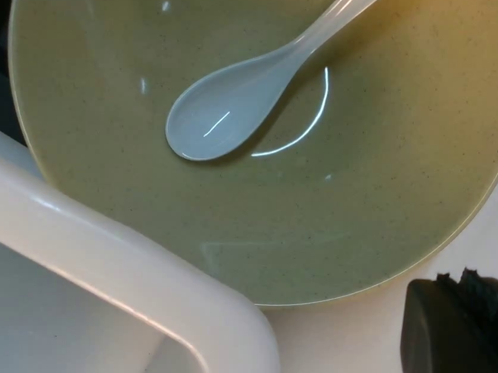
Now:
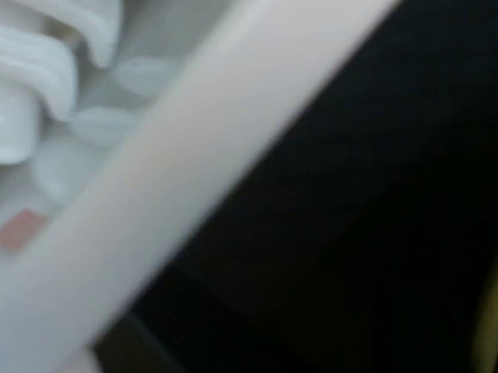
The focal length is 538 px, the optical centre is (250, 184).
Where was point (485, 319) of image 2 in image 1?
on the gripper
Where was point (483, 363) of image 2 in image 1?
on the gripper
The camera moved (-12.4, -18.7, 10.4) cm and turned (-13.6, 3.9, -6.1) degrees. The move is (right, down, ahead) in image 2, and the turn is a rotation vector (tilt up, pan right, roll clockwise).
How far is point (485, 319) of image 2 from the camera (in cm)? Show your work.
Match in image 1: it moves with the camera, so can't triangulate
Depth: about 11.4 cm
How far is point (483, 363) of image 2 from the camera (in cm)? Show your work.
Match in image 1: it moves with the camera, so can't triangulate
Depth: about 11.5 cm
